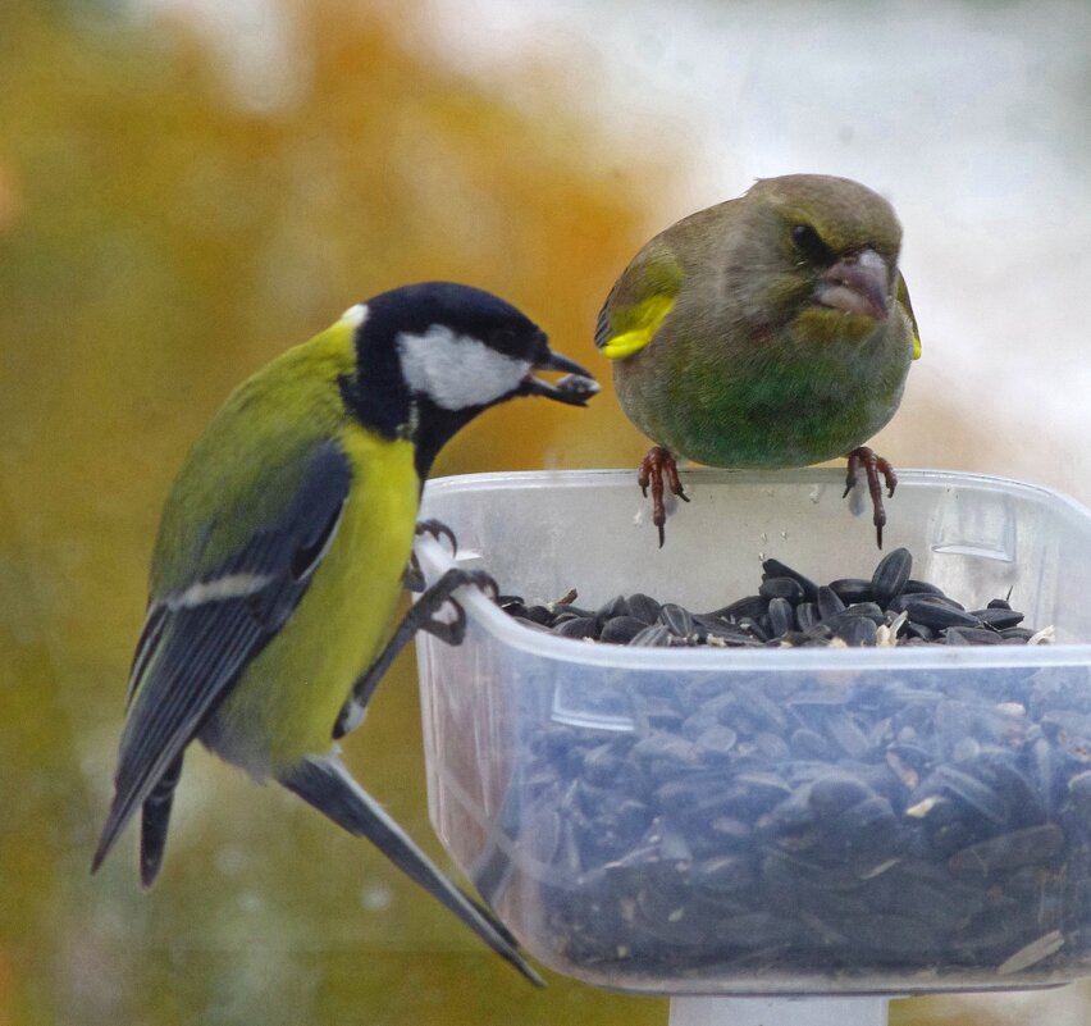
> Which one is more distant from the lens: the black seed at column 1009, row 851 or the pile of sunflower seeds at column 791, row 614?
pile of sunflower seeds
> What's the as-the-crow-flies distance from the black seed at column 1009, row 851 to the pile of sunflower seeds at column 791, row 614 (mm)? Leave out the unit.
79
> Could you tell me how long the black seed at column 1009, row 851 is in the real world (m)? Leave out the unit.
0.015
